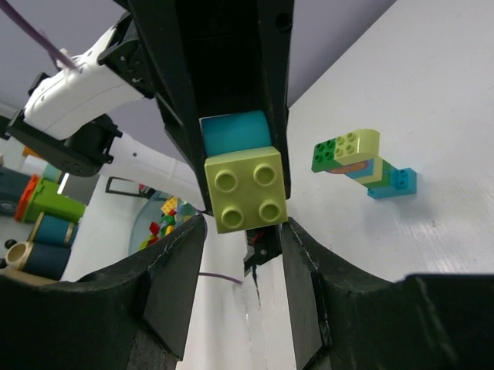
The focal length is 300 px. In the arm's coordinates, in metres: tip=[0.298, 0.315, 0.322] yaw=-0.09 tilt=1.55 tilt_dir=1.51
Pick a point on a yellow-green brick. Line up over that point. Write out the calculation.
Yellow-green brick: at (245, 185)
Spot straight below the gripper: (479, 320)
Offset right in the image ≈ 0.023 m, ignoring height (the point only appears left of the landing spot because of the viewpoint)
Offset up in the image ≈ 0.000 m
Image right, in the arm's axes = (cos(yaw), sin(yaw)) = (cos(-0.09), sin(-0.09)) = (0.996, -0.090)
Image up, in the arm's axes = (-sin(yaw), cos(yaw)) = (0.090, 0.996)
Move = offset right · image right + offset up · image up = 0.023 · (0.996, -0.090) + 0.000 · (0.090, 0.996) = (0.023, -0.002) m
Goal = tip + move = (0.298, 0.315) + (0.023, -0.002) = (0.321, 0.313) m
Length of the move = √(0.023² + (-0.002)²) = 0.023 m
Lined up before moving (within 0.02 m)? 0.023 ≥ 0.02, so no
